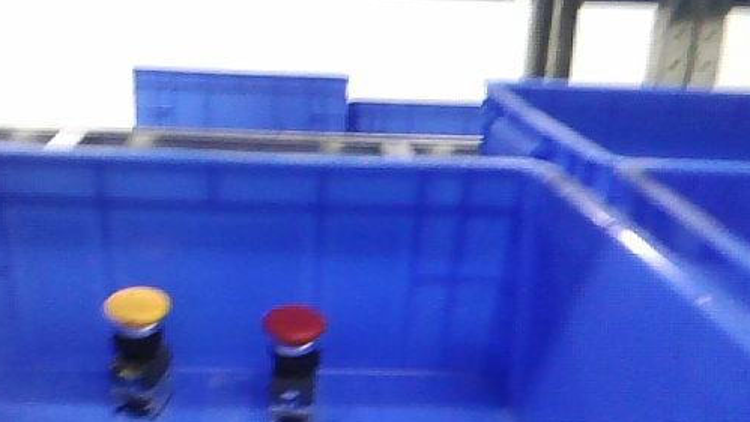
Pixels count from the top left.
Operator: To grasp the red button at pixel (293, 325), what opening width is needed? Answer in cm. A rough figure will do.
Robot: 4
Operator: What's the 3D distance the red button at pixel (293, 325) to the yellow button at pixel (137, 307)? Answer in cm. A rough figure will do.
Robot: 10
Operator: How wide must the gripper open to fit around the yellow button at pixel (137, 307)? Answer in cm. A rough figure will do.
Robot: 4
